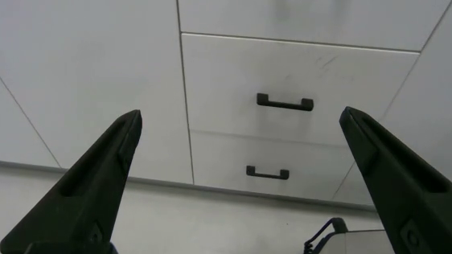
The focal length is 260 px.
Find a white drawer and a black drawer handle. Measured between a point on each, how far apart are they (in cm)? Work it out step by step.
White drawer: at (372, 16), depth: about 36.7 cm
Black drawer handle: at (306, 105), depth: about 46.1 cm
Difference across the image: about 13.3 cm
Depth difference = 46.1 - 36.7 = 9.4 cm
Straight-line distance = sqrt(difference across the image^2 + depth difference^2) = sqrt(13.3^2 + 9.4^2) = 16.3 cm
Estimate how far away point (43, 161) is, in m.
0.675
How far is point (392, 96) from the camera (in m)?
0.449
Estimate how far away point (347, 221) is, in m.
0.739
